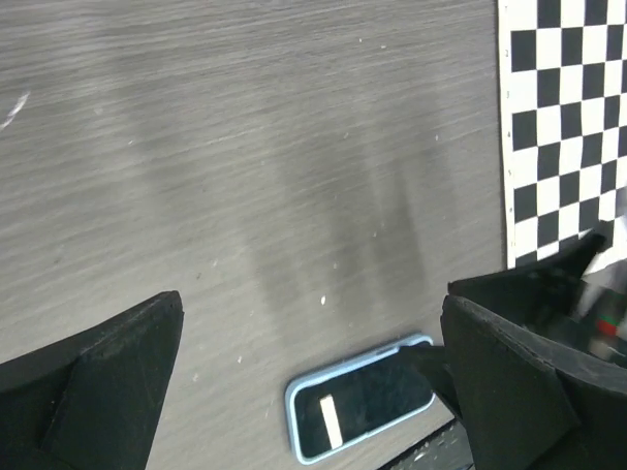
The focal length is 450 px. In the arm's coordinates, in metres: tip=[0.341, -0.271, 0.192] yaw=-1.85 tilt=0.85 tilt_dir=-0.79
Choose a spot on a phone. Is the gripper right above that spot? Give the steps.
Phone: pixel (365, 393)
Where the gripper would land: (185, 239)
Offset right in the picture: about 0.147 m
Offset up in the picture: about -0.145 m
Picture right, in the arm's axes = (cos(yaw), sin(yaw)) = (cos(-1.85), sin(-1.85)) = (-0.276, -0.961)
Picture up, in the arm's axes = (-sin(yaw), cos(yaw)) = (0.961, -0.276)
Move = offset right * picture right + offset up * picture up = 0.147 * (-0.276, -0.961) + (-0.145) * (0.961, -0.276) = (-0.180, -0.101) m
Target = tip + move = (0.341, -0.271) + (-0.180, -0.101) = (0.161, -0.372) m
Length of the move = sqrt((-0.180)^2 + (-0.101)^2) = 0.206 m
Lined up (within 0.02 m)? 0.206 >= 0.02, so no
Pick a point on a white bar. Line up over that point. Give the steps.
White bar: pixel (328, 408)
Where the gripper would land: (185, 239)
Offset right in the picture: about 0.111 m
Offset up in the picture: about -0.151 m
Picture right, in the arm's axes = (cos(yaw), sin(yaw)) = (cos(-1.85), sin(-1.85)) = (-0.276, -0.961)
Picture up, in the arm's axes = (-sin(yaw), cos(yaw)) = (0.961, -0.276)
Move = offset right * picture right + offset up * picture up = 0.111 * (-0.276, -0.961) + (-0.151) * (0.961, -0.276) = (-0.176, -0.065) m
Target = tip + move = (0.341, -0.271) + (-0.176, -0.065) = (0.165, -0.336) m
Length of the move = sqrt((-0.176)^2 + (-0.065)^2) = 0.188 m
Lined up to begin with (within 0.02 m)? 0.188 >= 0.02, so no
